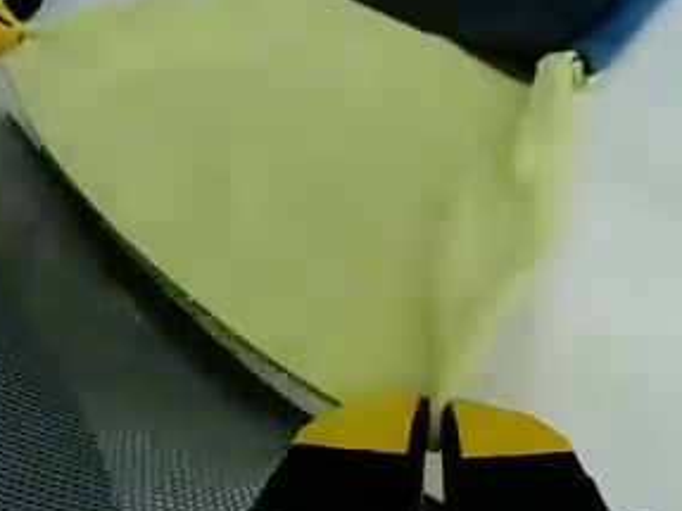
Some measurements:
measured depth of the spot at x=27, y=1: 0.46 m
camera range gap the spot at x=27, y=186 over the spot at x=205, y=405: 0.09 m
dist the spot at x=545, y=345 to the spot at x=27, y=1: 0.63 m
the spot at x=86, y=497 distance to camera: 0.19 m
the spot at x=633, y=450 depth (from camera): 0.18 m
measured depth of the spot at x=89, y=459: 0.21 m
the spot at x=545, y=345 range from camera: 0.21 m
